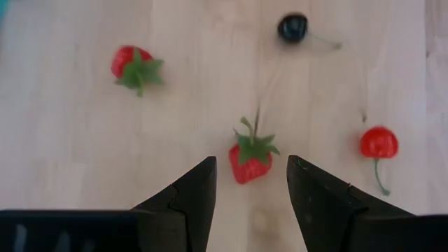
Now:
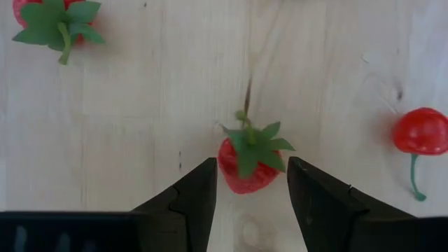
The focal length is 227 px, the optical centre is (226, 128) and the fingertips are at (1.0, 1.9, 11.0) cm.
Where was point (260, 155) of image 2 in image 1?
[256, 155]
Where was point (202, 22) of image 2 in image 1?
[226, 68]
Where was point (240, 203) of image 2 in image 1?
[252, 196]
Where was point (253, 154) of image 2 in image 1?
[251, 152]
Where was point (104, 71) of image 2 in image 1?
[161, 101]
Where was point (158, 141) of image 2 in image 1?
[192, 150]
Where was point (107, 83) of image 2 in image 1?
[161, 110]
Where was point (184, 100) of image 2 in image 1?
[212, 121]
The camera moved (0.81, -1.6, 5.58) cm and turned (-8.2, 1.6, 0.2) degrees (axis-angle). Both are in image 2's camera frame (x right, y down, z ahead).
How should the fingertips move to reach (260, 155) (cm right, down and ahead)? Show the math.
In image 1: (256, 155)
Lens distortion: small
With the camera's turn undone = (256, 155) rotated by (8.2, -1.6, -0.2) degrees = (249, 122)
Disparity in y = 122 - 155 = -33 px
Pixels from centre = 122 - 128 = -6 px
Depth = (focal length × move down - pixels from centre × move ahead) / disparity = (227 × (-1.6) - (-6) × 5.58) / (-33) = (-363.2 - (-33.48)) / (-33) = -329.72 / (-33) = 10.0 cm
Right of the camera = (x - centre x) × depth / focal length = (260 - 226) × 10.0 / 227 = 1.5 cm
Down from the camera = (y - centre y) × depth / focal length = (155 - 128) × 10.0 / 227 = 1.2 cm
Offset = (right, down, depth) - fingertips = (1.5, 1.2, 10.0) - (1.0, 1.9, 11.0) = (0.5, -0.7, -1.0) cm
If I closed now, would that point be between the fingertips? yes
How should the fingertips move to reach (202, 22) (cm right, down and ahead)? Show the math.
In image 1: (226, 68)
Lens distortion: small
With the camera's turn undone = (226, 68) rotated by (8.2, -1.6, -0.2) degrees = (219, 32)
Disparity in x = 219 - 202 = 17 px
Pixels from centre = 219 - 226 = -7 px
Depth = (focal length × move right - pixels from centre × move ahead) / disparity = (227 × 0.81 - (-7) × 5.58) / 17 = (183.87 - (-39.06)) / 17 = 222.93 / 17 = 13.1 cm
Right of the camera = (x - centre x) × depth / focal length = (202 - 226) × 13.1 / 227 = -1.4 cm
Down from the camera = (y - centre y) × depth / focal length = (22 - 128) × 13.1 / 227 = -6.1 cm
Offset = (right, down, depth) - fingertips = (-1.4, -6.1, 13.1) - (1.0, 1.9, 11.0) = (-2.4, -8.0, 2.1) cm
If I closed now, would that point be between the fingertips? no
